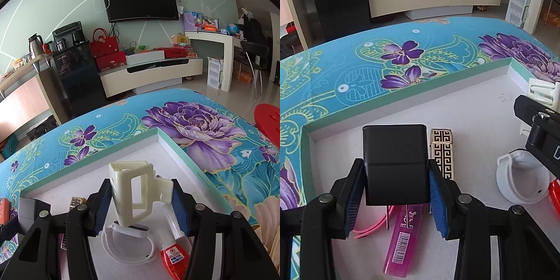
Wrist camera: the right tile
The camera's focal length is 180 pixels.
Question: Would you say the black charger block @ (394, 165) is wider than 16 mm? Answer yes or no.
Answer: yes

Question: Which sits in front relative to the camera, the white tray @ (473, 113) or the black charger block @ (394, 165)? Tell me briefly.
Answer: The black charger block sits closer.

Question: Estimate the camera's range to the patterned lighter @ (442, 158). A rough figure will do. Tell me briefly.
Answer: Its depth is about 153 mm.

